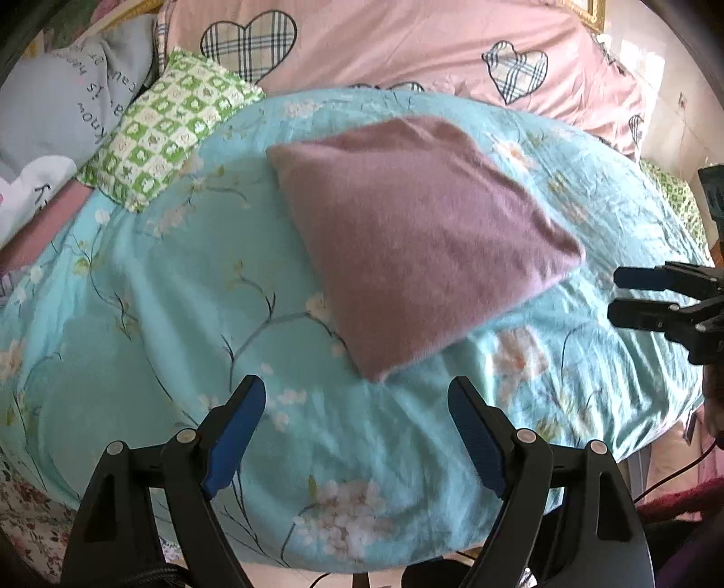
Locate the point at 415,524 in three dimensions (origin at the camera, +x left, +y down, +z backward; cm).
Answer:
(-3.7, 14.0, -13.3)

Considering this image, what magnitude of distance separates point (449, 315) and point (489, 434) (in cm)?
10.2

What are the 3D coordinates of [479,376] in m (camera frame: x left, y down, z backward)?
(-0.084, 0.049, -0.174)

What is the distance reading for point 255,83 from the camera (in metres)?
0.409

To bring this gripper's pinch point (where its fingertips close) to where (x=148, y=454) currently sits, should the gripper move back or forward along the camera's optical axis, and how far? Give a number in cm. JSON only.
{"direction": "back", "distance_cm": 7.2}

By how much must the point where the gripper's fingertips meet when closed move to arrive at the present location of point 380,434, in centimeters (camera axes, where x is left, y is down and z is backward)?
(-1.5, 4.6, -2.8)

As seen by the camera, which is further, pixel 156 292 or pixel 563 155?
pixel 563 155

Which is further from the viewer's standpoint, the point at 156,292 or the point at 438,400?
the point at 156,292

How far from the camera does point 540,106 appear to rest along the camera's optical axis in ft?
1.459

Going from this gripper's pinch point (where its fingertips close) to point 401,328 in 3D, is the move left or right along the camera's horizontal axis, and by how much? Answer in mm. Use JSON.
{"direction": "right", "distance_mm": 27}

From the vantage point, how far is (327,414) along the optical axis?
16.5 cm

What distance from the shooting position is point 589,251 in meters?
0.267

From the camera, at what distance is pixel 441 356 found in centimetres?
18.3

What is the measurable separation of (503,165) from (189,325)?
0.468m

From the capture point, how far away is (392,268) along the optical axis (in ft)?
0.583

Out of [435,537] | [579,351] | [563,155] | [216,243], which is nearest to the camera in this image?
[435,537]

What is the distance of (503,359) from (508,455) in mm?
137

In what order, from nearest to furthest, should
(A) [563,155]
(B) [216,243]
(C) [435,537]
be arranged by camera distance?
(C) [435,537] → (B) [216,243] → (A) [563,155]

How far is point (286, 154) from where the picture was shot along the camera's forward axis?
10.47 inches

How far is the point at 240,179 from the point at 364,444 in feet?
1.103

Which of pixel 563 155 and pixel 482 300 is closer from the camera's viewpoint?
pixel 482 300

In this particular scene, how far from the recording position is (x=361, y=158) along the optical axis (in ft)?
0.782

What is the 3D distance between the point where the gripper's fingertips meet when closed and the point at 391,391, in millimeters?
52

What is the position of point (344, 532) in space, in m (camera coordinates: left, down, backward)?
(0.007, 0.142, -0.131)

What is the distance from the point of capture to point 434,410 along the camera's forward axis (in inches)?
6.47

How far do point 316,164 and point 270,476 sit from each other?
252mm

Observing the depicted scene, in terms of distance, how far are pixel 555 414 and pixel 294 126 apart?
1.628 feet
